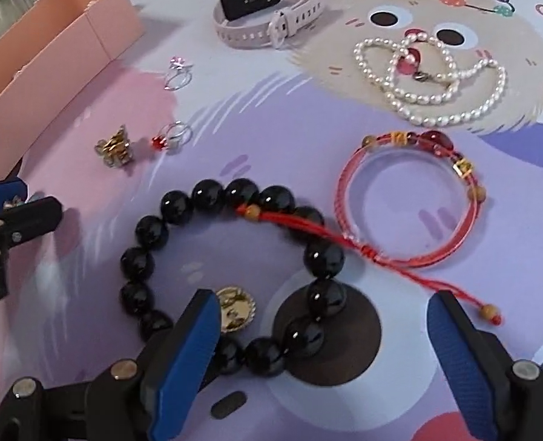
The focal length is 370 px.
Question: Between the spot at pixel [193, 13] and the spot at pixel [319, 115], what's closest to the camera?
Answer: The spot at pixel [319, 115]

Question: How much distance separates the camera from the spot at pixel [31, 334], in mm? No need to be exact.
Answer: About 157 mm

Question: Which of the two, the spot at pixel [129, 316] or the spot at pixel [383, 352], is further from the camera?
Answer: The spot at pixel [129, 316]

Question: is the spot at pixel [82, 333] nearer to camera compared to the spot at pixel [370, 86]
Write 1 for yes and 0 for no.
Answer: 1

